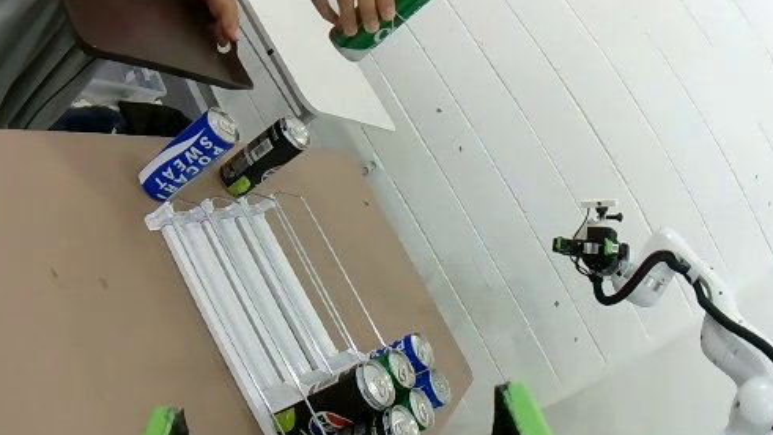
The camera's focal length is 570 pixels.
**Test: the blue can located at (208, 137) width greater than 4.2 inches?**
No

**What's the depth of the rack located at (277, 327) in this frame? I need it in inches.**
~28.7 inches

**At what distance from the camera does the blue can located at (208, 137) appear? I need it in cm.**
~62.0 centimeters

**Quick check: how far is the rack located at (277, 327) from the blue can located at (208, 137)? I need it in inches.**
~10.3 inches

